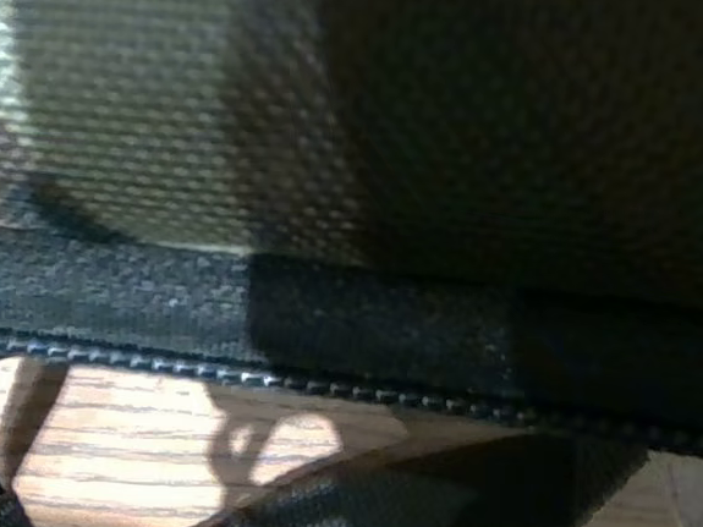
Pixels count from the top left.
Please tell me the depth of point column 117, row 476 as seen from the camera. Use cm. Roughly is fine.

25 centimeters

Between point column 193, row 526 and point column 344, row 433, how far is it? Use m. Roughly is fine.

0.06 meters

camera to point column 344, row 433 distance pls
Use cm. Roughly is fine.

24 centimeters

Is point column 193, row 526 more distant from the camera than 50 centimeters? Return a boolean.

false

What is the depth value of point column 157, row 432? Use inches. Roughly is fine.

10 inches

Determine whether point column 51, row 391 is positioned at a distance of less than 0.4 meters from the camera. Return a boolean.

true

